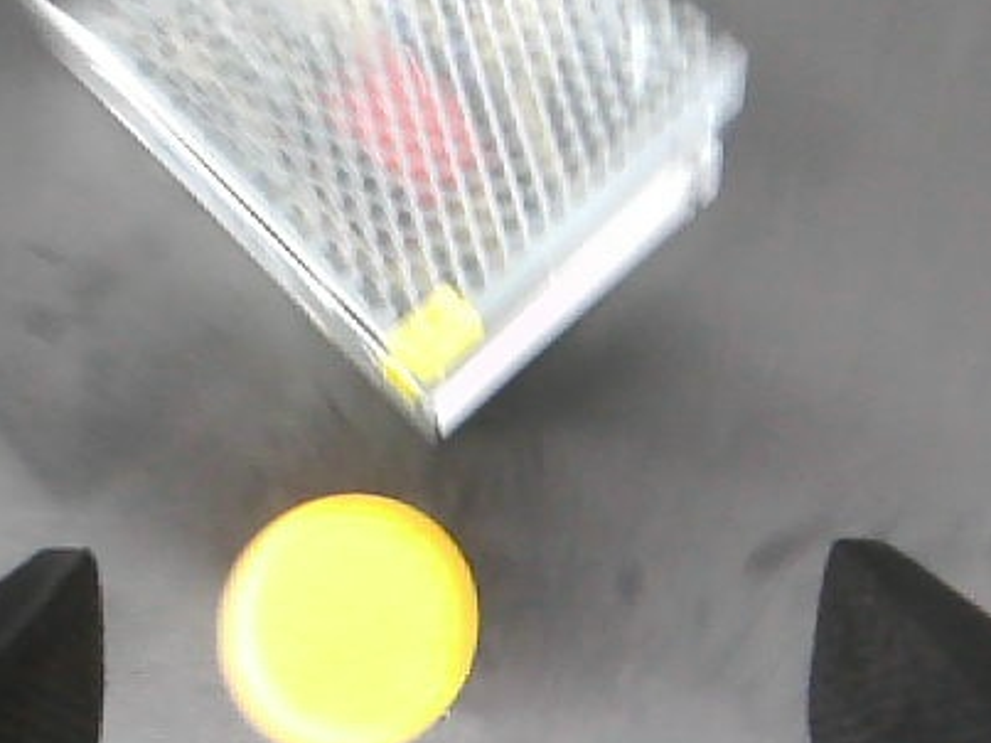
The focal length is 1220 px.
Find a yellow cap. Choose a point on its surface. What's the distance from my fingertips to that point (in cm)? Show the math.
Where the fingertips would meet: at (465, 633), depth ≈ 12.0 cm
Yellow cap: at (347, 608), depth ≈ 18.9 cm
Forward = object depth - fingertip depth = 18.9 - 12.0 = 6.9 cm
Right of the fingertips ≈ -1.8 cm
Down from the fingertips ≈ 1.3 cm
Distance = sqrt(forward^2 + right^2 + down^2) = sqrt(6.9^2 + (-1.8)^2 + 1.3^2) = 7.2 cm
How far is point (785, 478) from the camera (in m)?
0.274
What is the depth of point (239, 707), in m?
0.257
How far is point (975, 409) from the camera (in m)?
0.280
